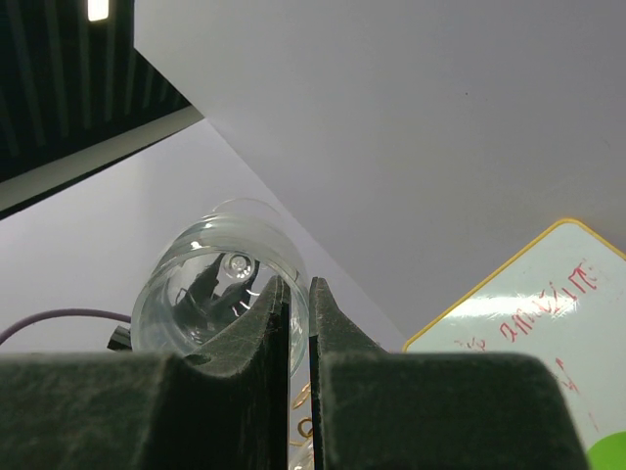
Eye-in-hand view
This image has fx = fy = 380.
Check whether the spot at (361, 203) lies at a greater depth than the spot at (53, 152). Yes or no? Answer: No.
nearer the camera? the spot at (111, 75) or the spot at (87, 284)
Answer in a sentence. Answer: Pretty sure it's the spot at (87, 284).
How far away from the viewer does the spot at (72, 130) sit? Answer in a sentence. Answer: It's roughly 88.3 in from the lens.
